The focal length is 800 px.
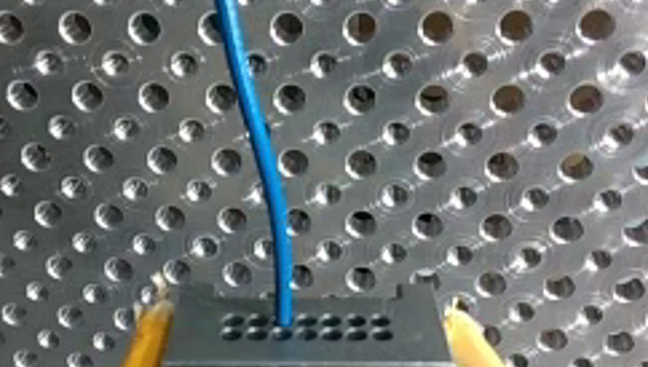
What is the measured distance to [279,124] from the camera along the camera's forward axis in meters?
0.235

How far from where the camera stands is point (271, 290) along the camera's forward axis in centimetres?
26.2

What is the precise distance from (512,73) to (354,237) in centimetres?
6.8

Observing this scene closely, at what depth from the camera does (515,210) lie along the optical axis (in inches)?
9.41

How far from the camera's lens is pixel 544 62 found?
0.221 m

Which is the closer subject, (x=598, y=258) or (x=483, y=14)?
(x=483, y=14)

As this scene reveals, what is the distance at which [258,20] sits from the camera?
22.2 centimetres

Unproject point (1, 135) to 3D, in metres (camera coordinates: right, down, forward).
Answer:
(-0.099, -0.015, 0.246)

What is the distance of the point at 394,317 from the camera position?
0.429ft

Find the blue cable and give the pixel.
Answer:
(250, 105)

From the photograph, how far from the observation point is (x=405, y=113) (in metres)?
0.229

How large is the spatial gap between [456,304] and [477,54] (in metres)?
0.082

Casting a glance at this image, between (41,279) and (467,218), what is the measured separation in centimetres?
14.3

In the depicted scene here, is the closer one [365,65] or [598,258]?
[365,65]

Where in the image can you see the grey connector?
(306, 344)

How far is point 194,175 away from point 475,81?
0.287 ft

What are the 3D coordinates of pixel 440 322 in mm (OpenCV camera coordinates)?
(19, 22, 129)

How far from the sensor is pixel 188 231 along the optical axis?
0.254 metres

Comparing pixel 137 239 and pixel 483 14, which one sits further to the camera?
pixel 137 239
